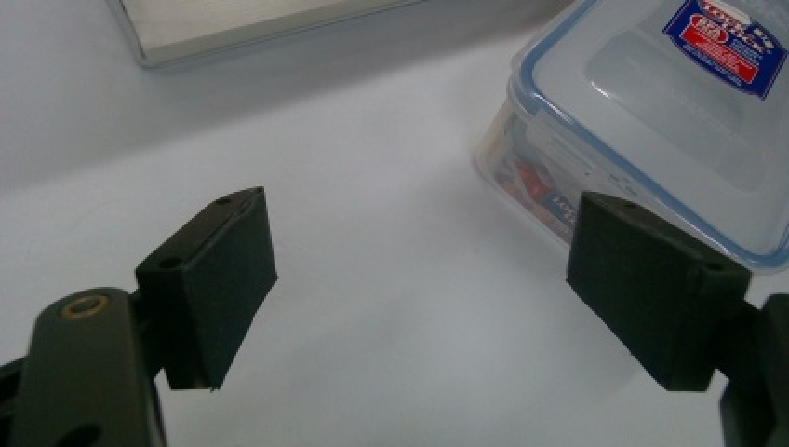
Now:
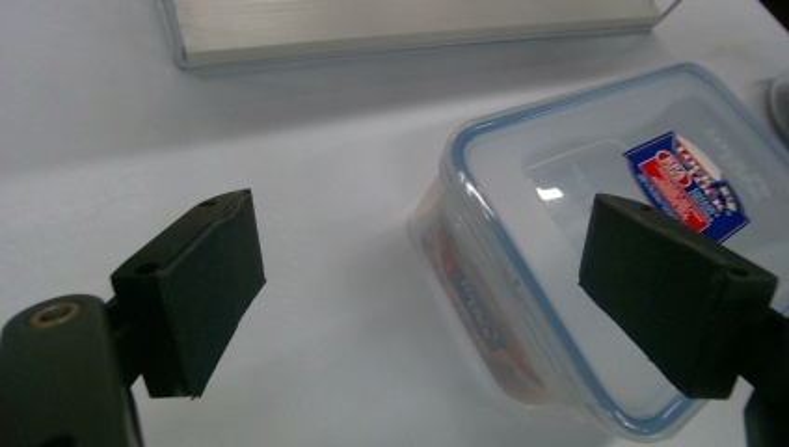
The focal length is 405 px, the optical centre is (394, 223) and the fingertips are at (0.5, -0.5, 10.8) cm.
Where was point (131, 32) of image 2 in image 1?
[89, 37]
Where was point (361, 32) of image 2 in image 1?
[325, 0]
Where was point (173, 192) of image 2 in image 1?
[153, 193]
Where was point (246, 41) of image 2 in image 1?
[204, 29]
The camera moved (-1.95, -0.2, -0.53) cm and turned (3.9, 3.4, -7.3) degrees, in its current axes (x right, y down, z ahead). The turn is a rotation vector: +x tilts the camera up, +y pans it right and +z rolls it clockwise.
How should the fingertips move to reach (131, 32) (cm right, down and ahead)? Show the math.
In image 1: (89, 37)
Lens distortion: small
Without the rotation = (89, 37) rotated by (-3.9, -3.4, 7.3) degrees = (86, 23)
Parallax in x = 86 − 131 = -45 px
Pixels from centre = 86 − 394 = -308 px
Depth = (focal length × move right − pixels from centre × move ahead) / parallax = (405 × (-1.95) − (-308) × (-0.53)) / (-45) = (-789.75 − 163.24) / (-45) = -952.99 / (-45) = 21.2 cm
Right of the camera ≈ -14.0 cm
Down from the camera ≈ -10.1 cm
From the fingertips = (right, down, depth) − fingertips = (-14.0, -10.1, 21.2) − (0.5, -0.5, 10.8) = (-14.5, -9.6, 10.4) cm
Would closing now pinch that exact spot? no
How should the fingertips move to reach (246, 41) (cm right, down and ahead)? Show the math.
In image 1: (204, 29)
Lens distortion: small
Without the rotation = (204, 29) rotated by (-3.9, -3.4, 7.3) degrees = (205, 33)
Parallax in x = 205 − 246 = -41 px
Pixels from centre = 205 − 394 = -189 px
Depth = (focal length × move right − pixels from centre × move ahead) / parallax = (405 × (-1.95) − (-189) × (-0.53)) / (-41) = (-789.75 − 100.17) / (-41) = -889.92 / (-41) = 21.7 cm
Right of the camera = (x − centre x) × depth / focal length = (246 − 394) × 21.7 / 405 = -7.9 cm
Down from the camera = (y − centre y) × depth / focal length = (41 − 223) × 21.7 / 405 = -9.8 cm
From the fingertips = (right, down, depth) − fingertips = (-7.9, -9.8, 21.7) − (0.5, -0.5, 10.8) = (-8.4, -9.3, 10.9) cm
Would closing now pinch that exact spot? no
